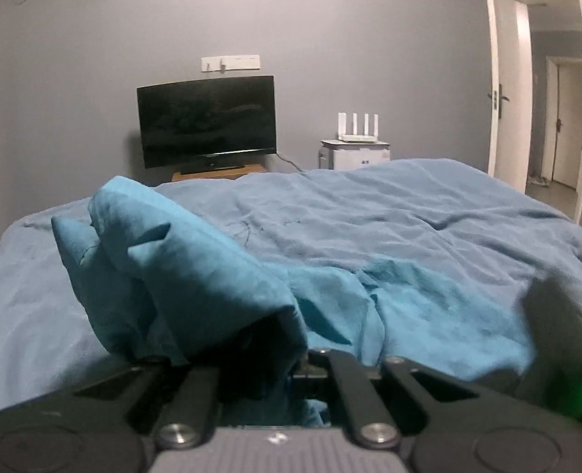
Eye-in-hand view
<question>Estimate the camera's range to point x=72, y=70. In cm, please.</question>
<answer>170.4 centimeters.</answer>
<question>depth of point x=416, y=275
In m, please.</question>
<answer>0.518 meters.</answer>
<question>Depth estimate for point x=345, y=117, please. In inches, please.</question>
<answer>87.2 inches.</answer>
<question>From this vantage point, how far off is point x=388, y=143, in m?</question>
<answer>2.369 meters.</answer>
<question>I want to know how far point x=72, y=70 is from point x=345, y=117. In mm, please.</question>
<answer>1865 millimeters.</answer>
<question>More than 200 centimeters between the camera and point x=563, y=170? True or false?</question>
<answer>True.</answer>
